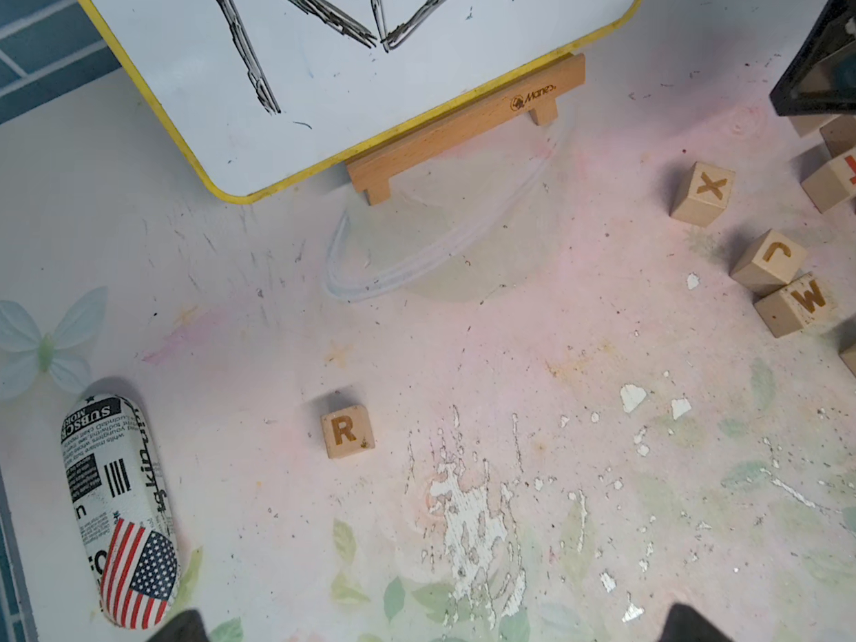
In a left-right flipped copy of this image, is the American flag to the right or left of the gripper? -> Right
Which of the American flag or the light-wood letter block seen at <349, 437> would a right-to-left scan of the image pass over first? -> The light-wood letter block
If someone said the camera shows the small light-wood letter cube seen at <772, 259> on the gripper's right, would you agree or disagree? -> Agree
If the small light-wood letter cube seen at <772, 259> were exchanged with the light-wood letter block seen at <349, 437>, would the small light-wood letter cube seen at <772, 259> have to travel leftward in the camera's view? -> Yes
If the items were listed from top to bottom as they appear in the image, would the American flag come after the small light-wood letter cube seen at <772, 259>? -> Yes
